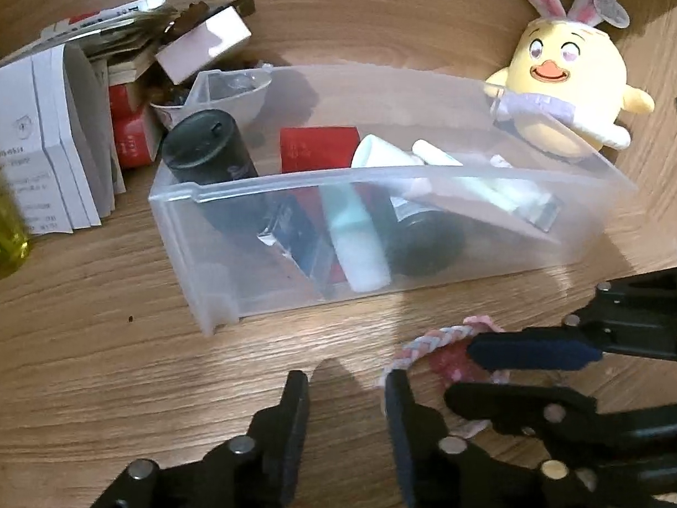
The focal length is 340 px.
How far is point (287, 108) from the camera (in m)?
0.22
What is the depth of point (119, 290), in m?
0.16
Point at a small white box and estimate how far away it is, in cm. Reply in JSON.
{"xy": [205, 45], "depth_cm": 19.1}
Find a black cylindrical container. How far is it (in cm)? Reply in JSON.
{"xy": [208, 145], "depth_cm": 8.9}
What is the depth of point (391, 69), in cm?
21.3
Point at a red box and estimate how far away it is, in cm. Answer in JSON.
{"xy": [316, 148], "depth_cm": 20.8}
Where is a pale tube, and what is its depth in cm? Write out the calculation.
Position in the image: (357, 247)
Endpoints: (332, 243), (375, 229)
Size in pixels = √((375 - 332)² + (243 - 229)²) = 45 px
True size ≈ 1.8 cm
Distance from the camera = focal length · true size / size in pixels = 340 · 1.8 / 45 = 13.6 cm
